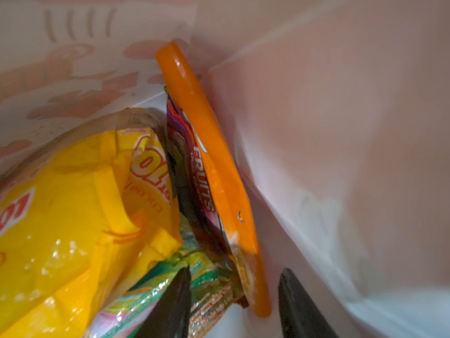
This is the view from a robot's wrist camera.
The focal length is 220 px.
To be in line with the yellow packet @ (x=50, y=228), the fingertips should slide 59 mm to the left.
